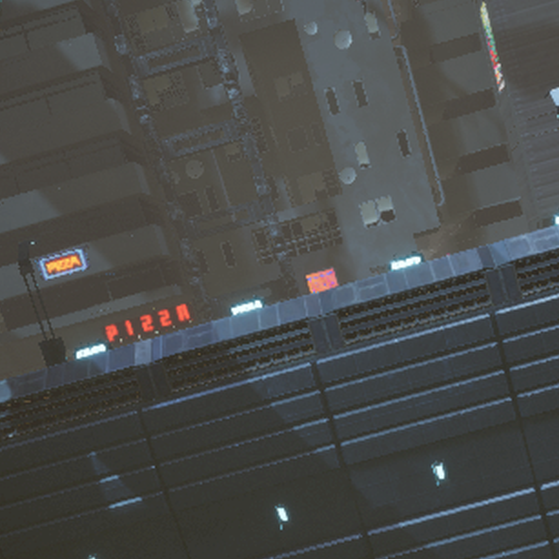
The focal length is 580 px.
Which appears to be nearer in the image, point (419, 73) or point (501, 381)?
point (501, 381)

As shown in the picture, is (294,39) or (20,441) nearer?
(20,441)

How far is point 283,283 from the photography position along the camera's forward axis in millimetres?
29863

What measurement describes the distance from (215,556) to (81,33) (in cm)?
2470

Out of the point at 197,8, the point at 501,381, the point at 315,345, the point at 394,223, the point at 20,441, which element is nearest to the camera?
the point at 501,381

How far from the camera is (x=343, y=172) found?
31.4 meters

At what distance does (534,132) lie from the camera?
28.1 metres

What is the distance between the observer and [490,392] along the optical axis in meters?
17.6

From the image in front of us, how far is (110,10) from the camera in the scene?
31754 mm

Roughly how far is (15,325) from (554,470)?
86.6 feet

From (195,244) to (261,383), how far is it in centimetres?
1514

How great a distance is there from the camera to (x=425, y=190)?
30.6m

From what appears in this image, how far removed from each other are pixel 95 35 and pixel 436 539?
27.3m

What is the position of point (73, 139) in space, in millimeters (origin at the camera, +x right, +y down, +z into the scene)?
(-9161, -6234, 31161)

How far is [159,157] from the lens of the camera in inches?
1264

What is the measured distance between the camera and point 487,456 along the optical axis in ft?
58.2

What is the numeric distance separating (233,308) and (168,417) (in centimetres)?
441

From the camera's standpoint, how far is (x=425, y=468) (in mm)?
18171

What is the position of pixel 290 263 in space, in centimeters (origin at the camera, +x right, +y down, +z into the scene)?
(79, -65, 3030)

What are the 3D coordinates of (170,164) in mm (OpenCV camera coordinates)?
(-5255, -5675, 33379)

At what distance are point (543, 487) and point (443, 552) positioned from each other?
4006 millimetres

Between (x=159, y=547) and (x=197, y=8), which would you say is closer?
(x=159, y=547)

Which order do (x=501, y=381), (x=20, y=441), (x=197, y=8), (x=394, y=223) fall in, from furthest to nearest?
(x=197, y=8), (x=394, y=223), (x=20, y=441), (x=501, y=381)
